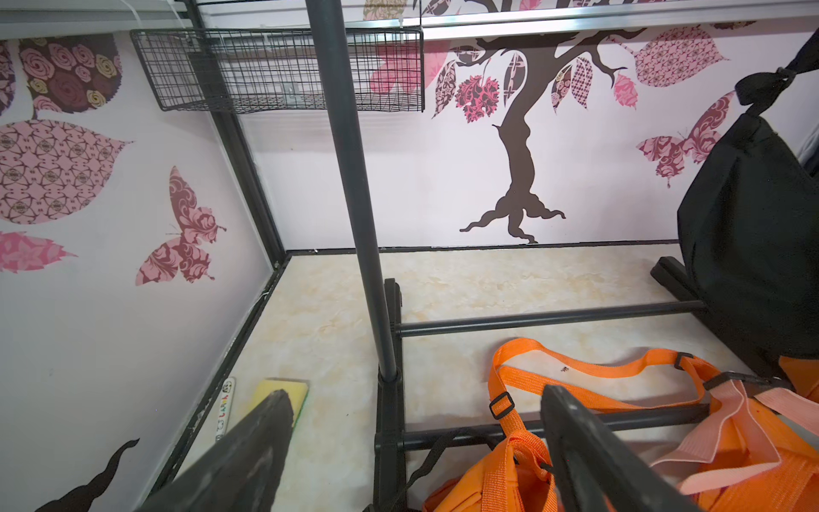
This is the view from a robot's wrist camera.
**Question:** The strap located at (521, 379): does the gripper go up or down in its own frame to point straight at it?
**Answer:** down

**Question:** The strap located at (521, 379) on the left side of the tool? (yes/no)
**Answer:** no

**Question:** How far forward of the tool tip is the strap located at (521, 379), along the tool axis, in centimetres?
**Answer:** around 22.7cm

